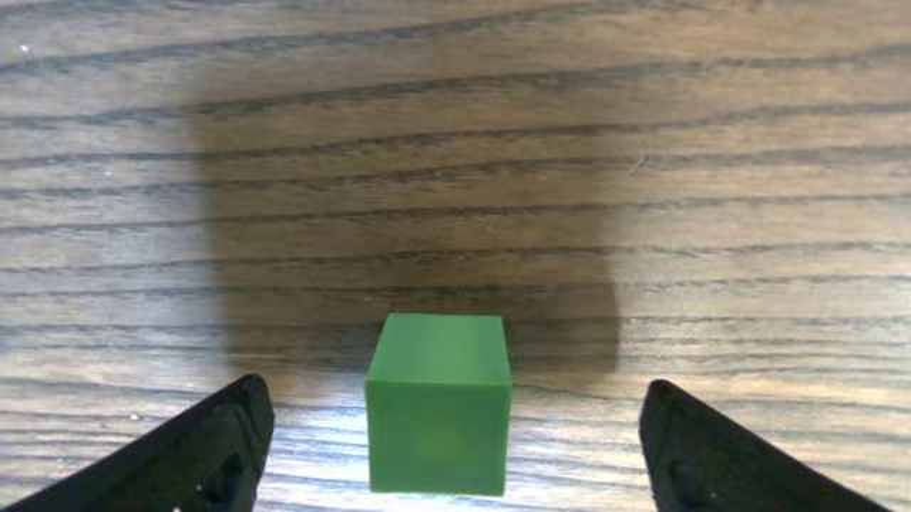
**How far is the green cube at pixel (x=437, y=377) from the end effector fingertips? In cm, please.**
1.8cm

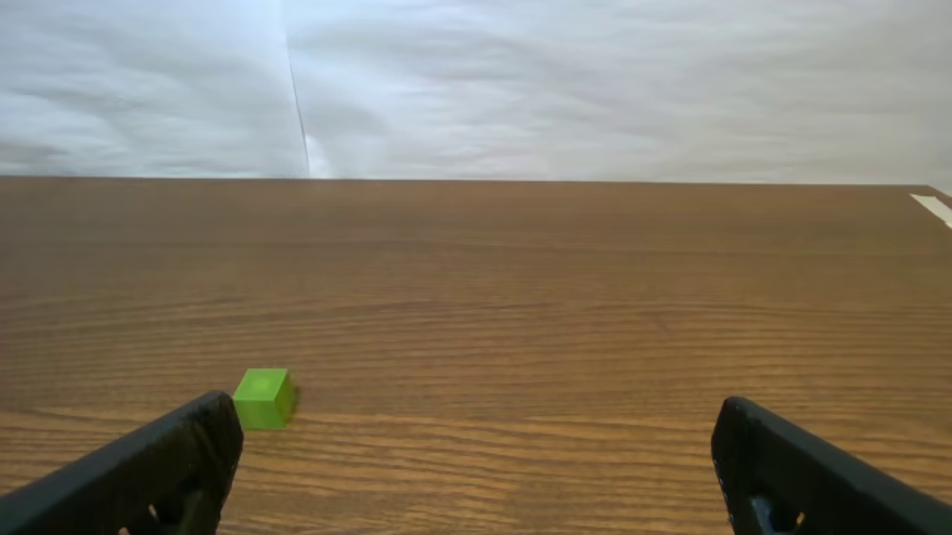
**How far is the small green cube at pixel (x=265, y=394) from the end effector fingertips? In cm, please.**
23.1cm

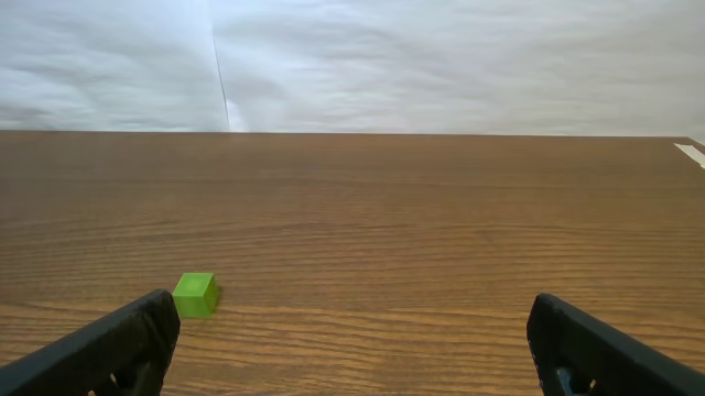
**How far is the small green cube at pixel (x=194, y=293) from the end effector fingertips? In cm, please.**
23.1cm

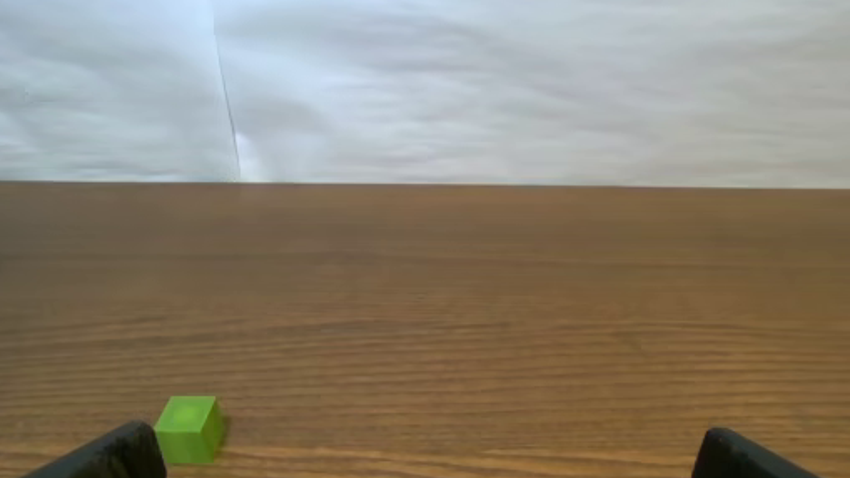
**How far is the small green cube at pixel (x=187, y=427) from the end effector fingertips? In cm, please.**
23.1cm

